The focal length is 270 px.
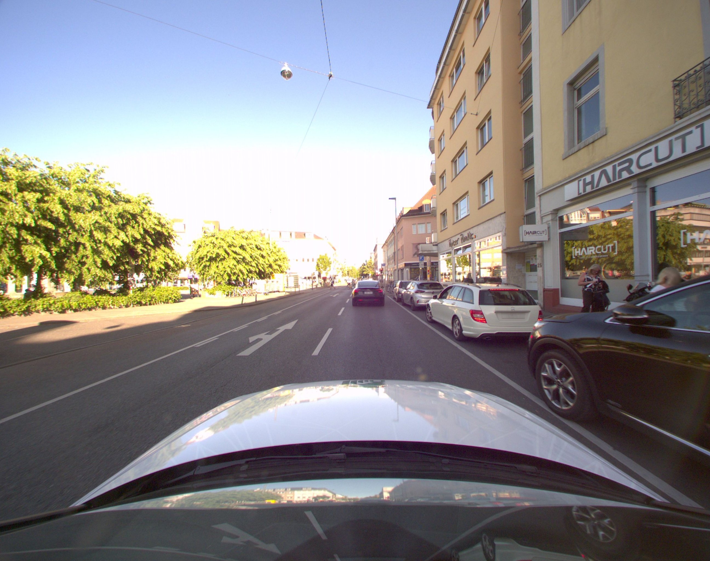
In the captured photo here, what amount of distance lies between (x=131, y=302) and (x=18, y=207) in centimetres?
697

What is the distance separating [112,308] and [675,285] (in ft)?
72.6

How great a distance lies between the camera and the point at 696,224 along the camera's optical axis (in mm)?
9513

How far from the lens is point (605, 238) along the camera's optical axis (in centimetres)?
985

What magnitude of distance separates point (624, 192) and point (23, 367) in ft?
48.0

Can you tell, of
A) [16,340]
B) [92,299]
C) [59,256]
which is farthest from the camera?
[92,299]

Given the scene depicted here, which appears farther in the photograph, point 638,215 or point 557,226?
point 557,226

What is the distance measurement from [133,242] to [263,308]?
8884 millimetres

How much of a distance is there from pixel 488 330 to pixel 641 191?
5338 mm

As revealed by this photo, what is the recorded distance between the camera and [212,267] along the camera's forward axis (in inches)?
951

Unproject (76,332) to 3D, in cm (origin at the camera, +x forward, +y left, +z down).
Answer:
(927, 990, 184)

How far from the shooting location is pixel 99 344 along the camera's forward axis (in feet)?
25.0

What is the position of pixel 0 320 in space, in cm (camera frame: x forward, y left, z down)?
(1143, 1545, 177)

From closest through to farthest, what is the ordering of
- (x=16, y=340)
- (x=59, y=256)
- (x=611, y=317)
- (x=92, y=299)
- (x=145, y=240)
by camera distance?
(x=611, y=317), (x=16, y=340), (x=59, y=256), (x=92, y=299), (x=145, y=240)

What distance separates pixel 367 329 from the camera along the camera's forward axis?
8.04 metres

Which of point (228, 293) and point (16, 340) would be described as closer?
point (16, 340)

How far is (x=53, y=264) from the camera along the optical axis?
12607 millimetres

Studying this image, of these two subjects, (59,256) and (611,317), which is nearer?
(611,317)

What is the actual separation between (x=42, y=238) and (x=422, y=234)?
38384 mm

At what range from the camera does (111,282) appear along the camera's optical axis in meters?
15.0

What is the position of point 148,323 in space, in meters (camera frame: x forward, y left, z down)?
(11.07, 8.81, 1.82)

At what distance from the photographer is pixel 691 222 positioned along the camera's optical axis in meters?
9.68

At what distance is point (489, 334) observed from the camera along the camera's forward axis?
567cm
